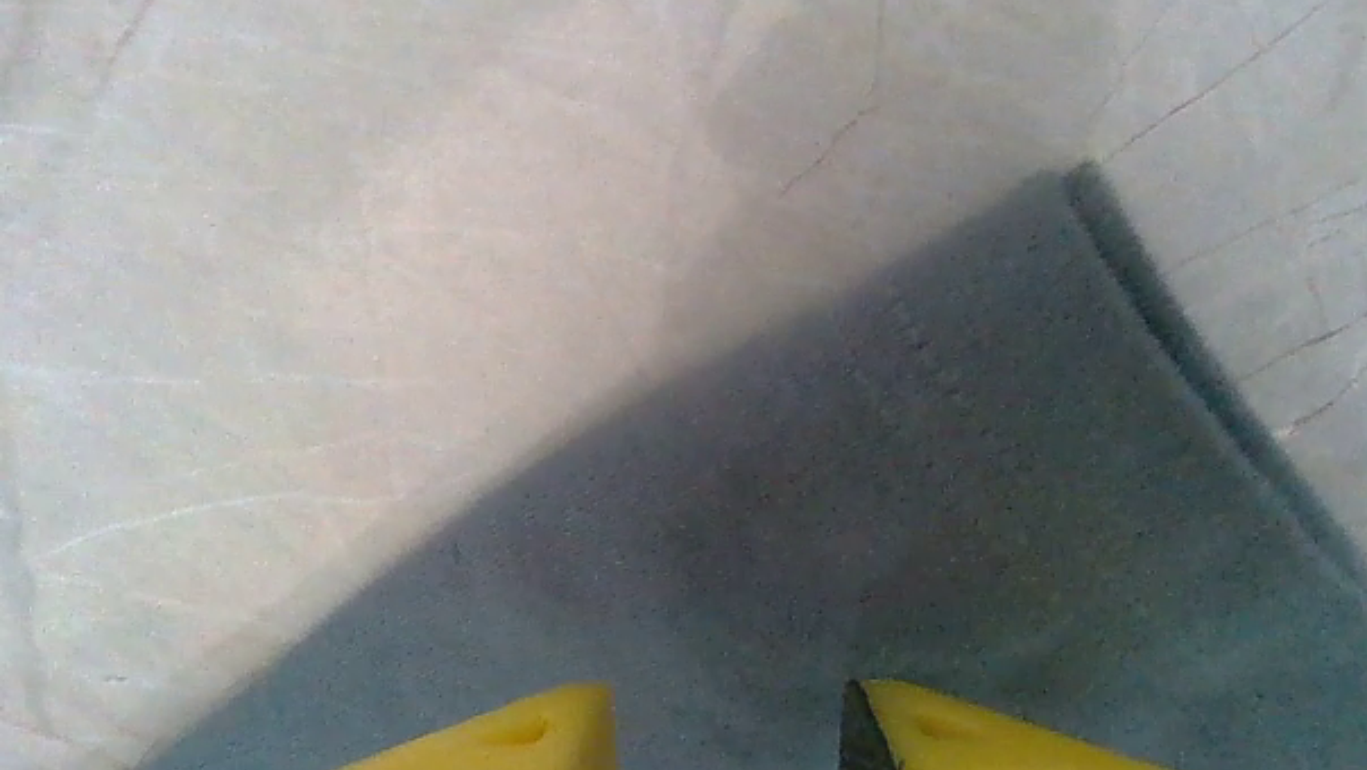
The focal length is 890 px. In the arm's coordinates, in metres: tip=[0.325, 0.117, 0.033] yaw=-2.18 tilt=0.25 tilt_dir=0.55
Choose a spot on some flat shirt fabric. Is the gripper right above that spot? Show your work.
Flat shirt fabric: at (976, 503)
Where the gripper would land: (761, 623)
Error right in the image: about 0.023 m
Error up in the image: about 0.019 m
Image right, in the arm's axes = (cos(yaw), sin(yaw)) = (cos(-2.18), sin(-2.18)) = (-0.572, -0.820)
Image up, in the arm's axes = (-sin(yaw), cos(yaw)) = (0.820, -0.572)
Move = error right * image right + error up * image up = 0.023 * (-0.572, -0.820) + 0.019 * (0.820, -0.572) = (0.002, -0.030) m
Goal = tip + move = (0.325, 0.117) + (0.002, -0.030) = (0.327, 0.087) m
Length of the move = sqrt(0.002^2 + (-0.030)^2) = 0.030 m
Lined up (within 0.02 m)? 0.030 >= 0.02, so no
